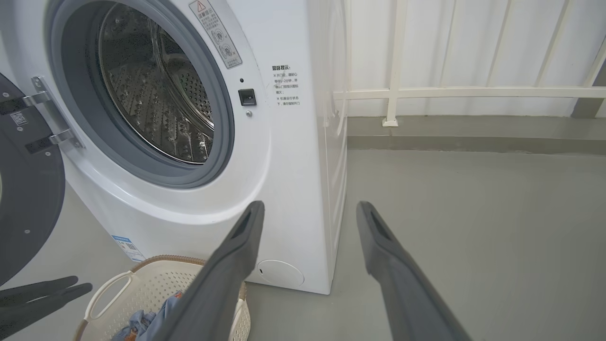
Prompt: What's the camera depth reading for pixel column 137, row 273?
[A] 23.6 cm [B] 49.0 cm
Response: B

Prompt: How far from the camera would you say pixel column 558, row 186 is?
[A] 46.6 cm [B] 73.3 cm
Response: B

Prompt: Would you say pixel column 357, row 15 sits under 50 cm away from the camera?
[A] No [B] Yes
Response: A

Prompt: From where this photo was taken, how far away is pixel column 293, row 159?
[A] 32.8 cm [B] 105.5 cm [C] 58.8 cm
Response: A

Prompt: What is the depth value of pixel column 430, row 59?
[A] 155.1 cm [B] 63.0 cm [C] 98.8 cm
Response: C

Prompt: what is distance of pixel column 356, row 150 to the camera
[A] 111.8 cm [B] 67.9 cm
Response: A

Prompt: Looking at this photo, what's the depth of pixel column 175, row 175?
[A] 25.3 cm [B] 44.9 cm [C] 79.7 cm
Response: B

